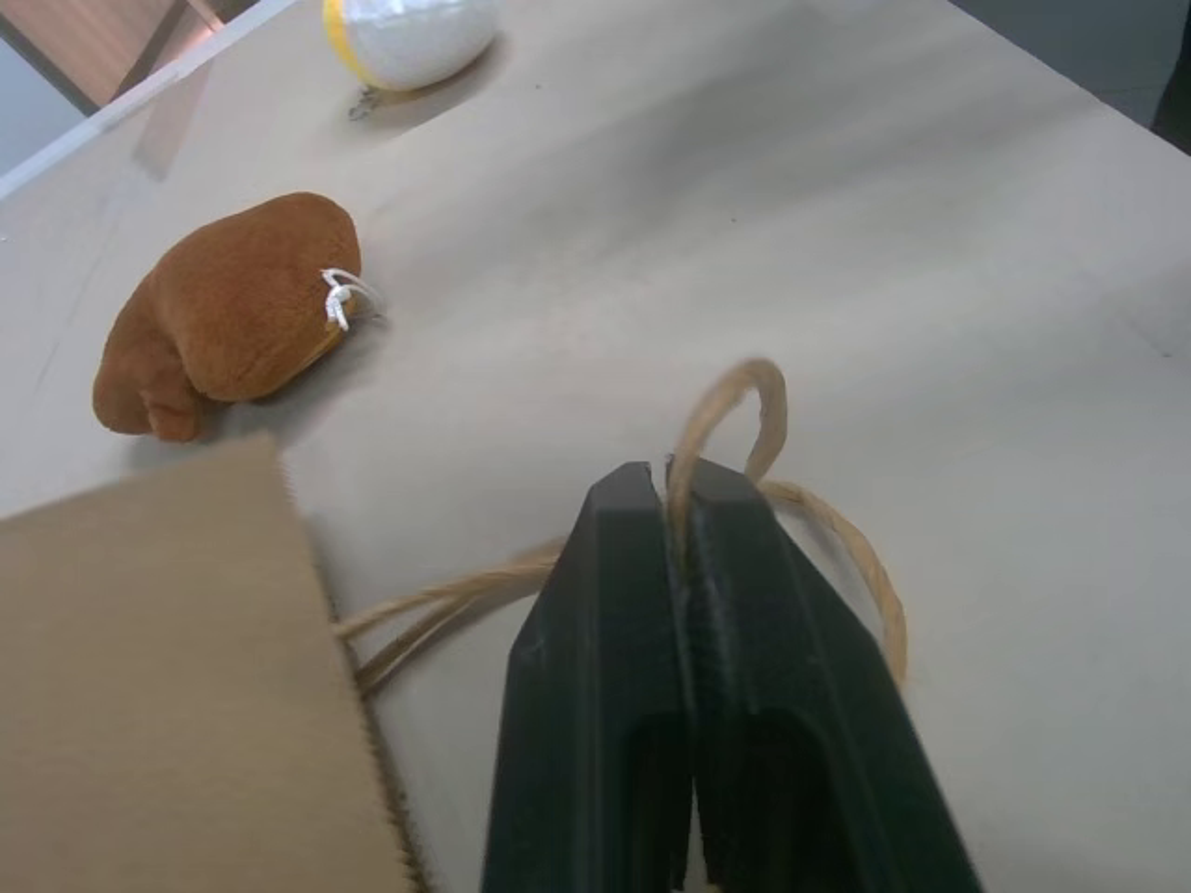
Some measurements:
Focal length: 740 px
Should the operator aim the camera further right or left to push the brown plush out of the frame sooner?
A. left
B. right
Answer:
B
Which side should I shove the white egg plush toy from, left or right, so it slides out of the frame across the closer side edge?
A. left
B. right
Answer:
B
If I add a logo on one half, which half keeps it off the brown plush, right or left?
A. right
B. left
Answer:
A
